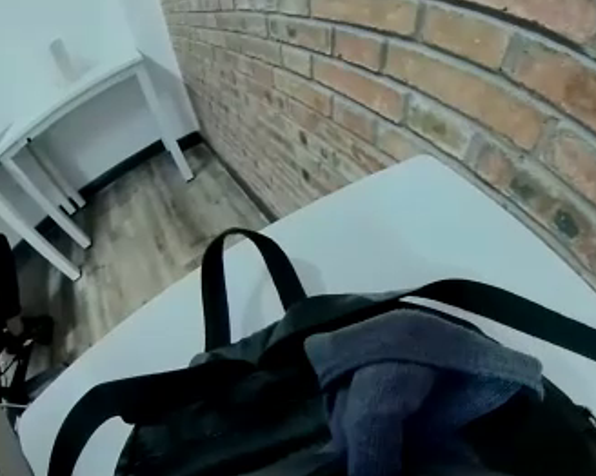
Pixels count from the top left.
whether the blue cloth at (x=413, y=367) is farther from the viewer than the surface at (x=547, y=338)

No.

The backpack at (x=197, y=407) is how far from the camera? Answer in a sentence.

Relative to the camera, the backpack at (x=197, y=407) sits at a depth of 14.8 cm.

Please tell me the depth of the surface at (x=151, y=162) as seen from the camera. Answer in a sentence.

The z-distance from the camera to the surface at (x=151, y=162) is 210.0 cm.

how far away is the surface at (x=442, y=367) from the camera in this shot
Answer in a sentence.

From where the picture was taken, the surface at (x=442, y=367) is about 9.0 cm away.

Does the surface at (x=258, y=440) lie beyond 6 cm of the camera?

Yes.

Give the depth of the surface at (x=124, y=367) relative to the camera. Answer in a sentence.

The image puts the surface at (x=124, y=367) at a depth of 22.6 cm.

